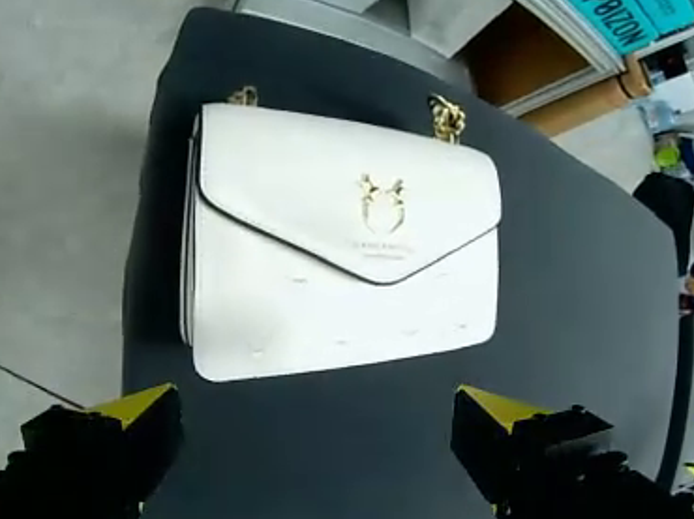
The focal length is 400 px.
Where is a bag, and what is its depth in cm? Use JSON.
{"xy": [340, 237], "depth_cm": 19.5}
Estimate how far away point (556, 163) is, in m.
0.433
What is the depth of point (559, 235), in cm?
41.5
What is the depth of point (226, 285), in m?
0.174
